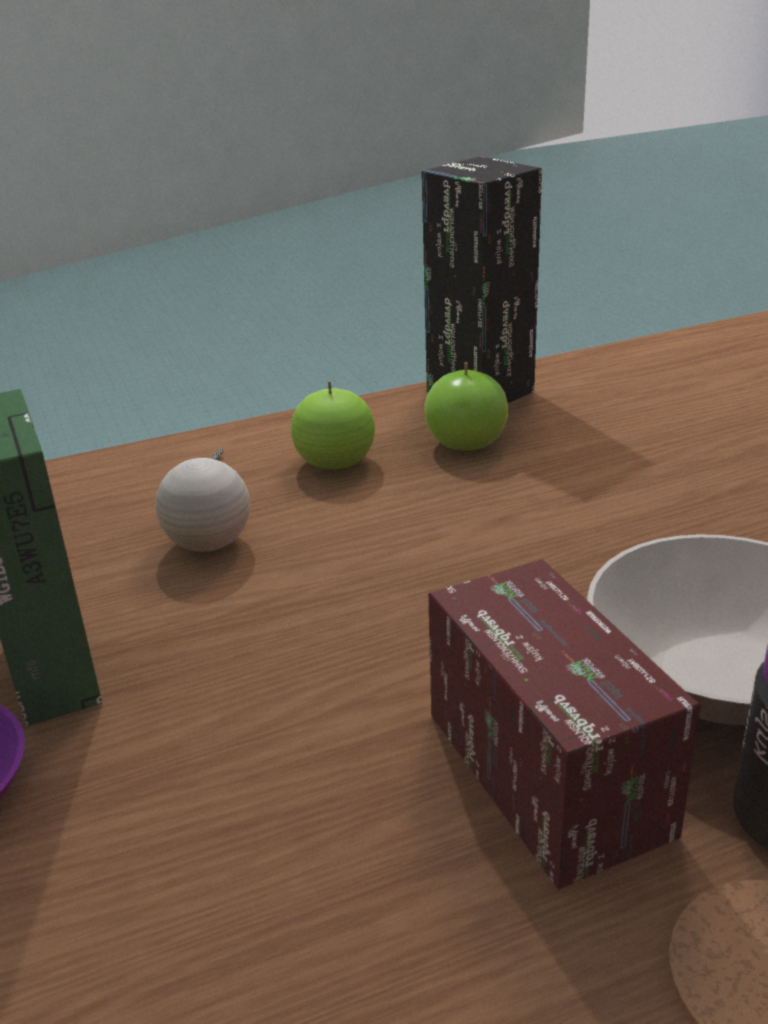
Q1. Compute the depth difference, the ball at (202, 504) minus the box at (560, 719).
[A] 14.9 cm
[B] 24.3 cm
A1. B

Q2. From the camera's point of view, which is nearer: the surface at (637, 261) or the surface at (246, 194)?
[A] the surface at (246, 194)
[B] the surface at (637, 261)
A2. B

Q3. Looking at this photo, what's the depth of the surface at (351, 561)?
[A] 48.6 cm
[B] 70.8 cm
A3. B

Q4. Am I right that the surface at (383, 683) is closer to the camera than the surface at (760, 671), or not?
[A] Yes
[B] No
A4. B

